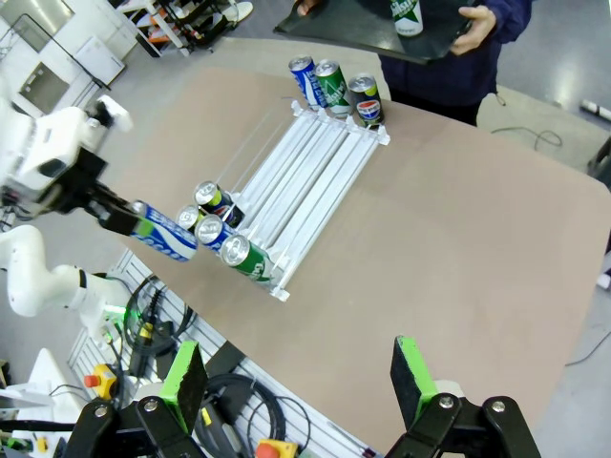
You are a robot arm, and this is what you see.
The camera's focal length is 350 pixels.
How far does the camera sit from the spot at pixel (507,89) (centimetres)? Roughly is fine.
Roughly 158 cm from the viewpoint.
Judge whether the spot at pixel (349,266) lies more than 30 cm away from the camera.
Yes
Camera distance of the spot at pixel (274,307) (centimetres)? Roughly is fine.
Somewhere near 62 cm.
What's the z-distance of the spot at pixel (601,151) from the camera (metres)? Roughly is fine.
It's 1.17 m away.
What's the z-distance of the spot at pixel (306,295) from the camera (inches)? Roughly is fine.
Maybe 24 in.
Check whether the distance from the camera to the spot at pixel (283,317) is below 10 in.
No
